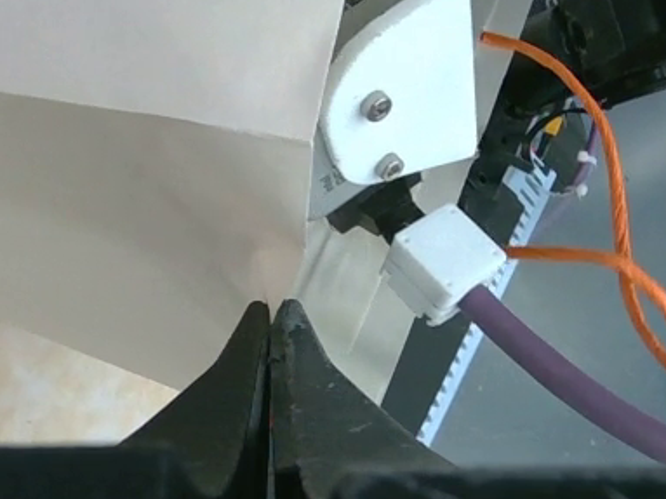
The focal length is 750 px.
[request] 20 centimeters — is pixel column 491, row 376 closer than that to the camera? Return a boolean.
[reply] false
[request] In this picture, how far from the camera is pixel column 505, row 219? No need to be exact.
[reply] approx. 54 centimeters
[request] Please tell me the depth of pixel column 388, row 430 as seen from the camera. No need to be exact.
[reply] approx. 9 centimeters
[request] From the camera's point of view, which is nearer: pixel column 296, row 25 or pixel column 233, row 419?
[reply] pixel column 233, row 419
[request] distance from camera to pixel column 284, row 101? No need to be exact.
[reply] approx. 11 centimeters
